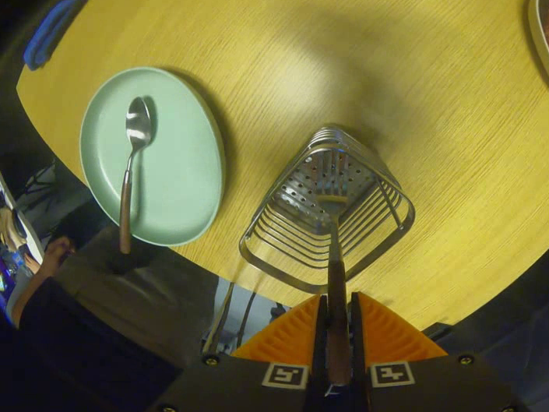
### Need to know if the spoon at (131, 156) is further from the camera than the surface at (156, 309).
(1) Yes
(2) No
2

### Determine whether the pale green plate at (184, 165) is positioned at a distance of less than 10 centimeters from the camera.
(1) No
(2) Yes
1

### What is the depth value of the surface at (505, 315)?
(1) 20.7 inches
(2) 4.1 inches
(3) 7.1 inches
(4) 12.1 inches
4

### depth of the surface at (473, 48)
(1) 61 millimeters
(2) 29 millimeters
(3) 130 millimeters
3

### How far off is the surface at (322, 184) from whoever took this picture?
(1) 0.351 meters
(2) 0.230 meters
2

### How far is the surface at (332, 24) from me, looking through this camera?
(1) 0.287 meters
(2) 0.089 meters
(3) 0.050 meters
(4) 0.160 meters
4

